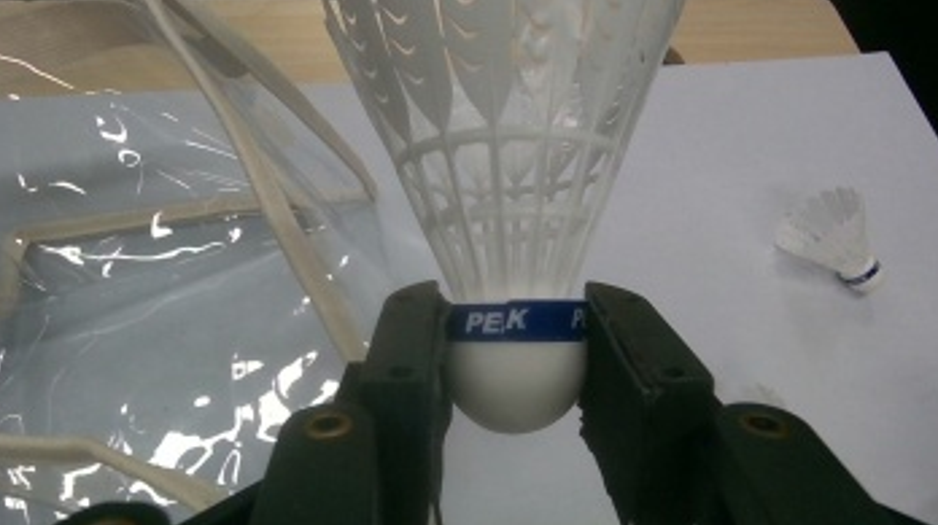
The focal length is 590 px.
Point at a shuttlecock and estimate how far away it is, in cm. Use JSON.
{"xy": [823, 230], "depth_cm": 43.9}
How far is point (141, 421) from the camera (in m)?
0.313
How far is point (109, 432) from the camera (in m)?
0.308
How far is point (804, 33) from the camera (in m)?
0.584
